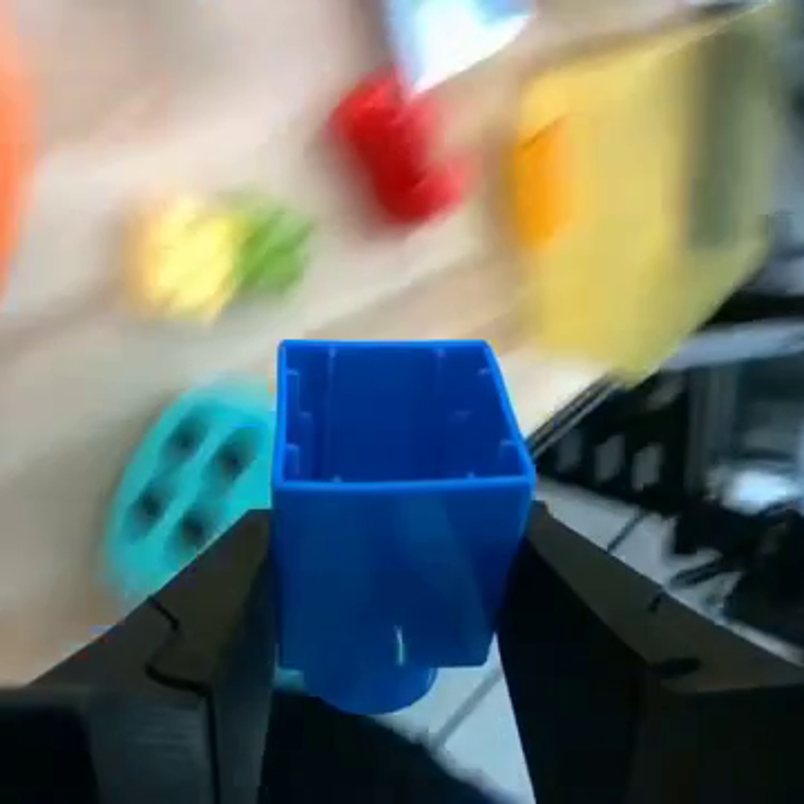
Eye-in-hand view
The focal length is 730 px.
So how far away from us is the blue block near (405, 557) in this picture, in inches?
3.5 in.
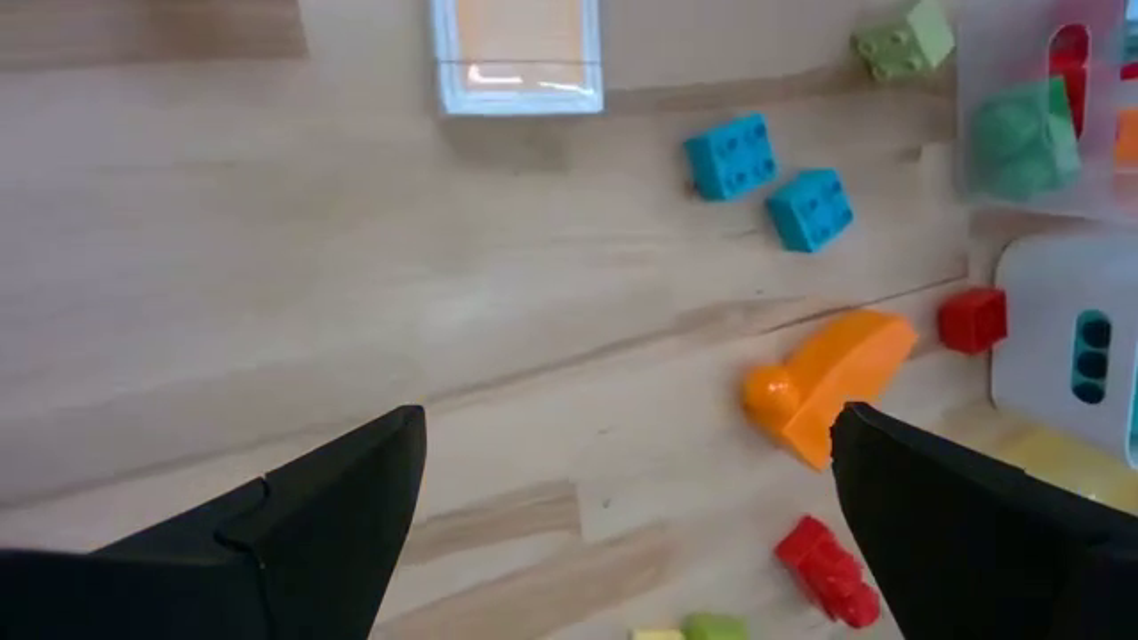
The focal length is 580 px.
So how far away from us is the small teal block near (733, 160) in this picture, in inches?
10.4 in.
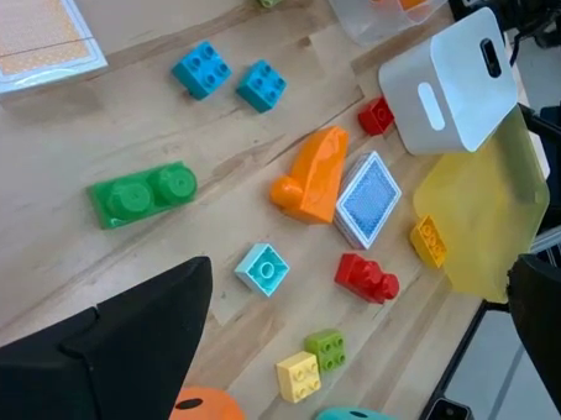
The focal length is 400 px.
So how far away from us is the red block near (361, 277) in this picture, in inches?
15.7 in.
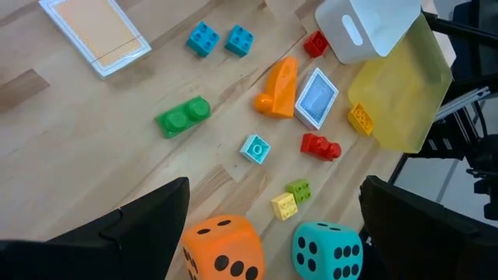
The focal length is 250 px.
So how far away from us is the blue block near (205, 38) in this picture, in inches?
13.2 in.
